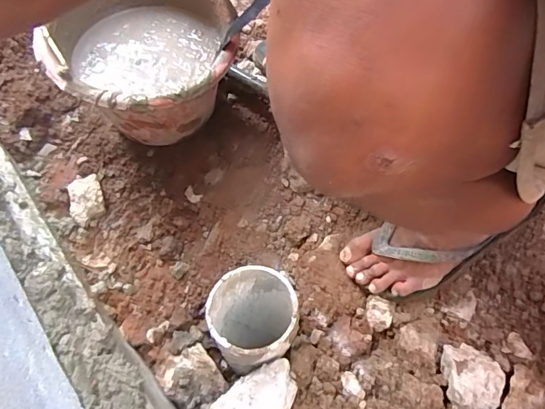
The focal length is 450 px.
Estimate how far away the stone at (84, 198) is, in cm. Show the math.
Edges: (77, 177), (87, 226)
True size ~ 8.1 cm
Size in pixels = sqrt((87 - 77)**2 + (226 - 177)**2) = 50 px
Depth = focal length * true size / size in pixels = 450 * 8.1 / 50 = 72.9 cm
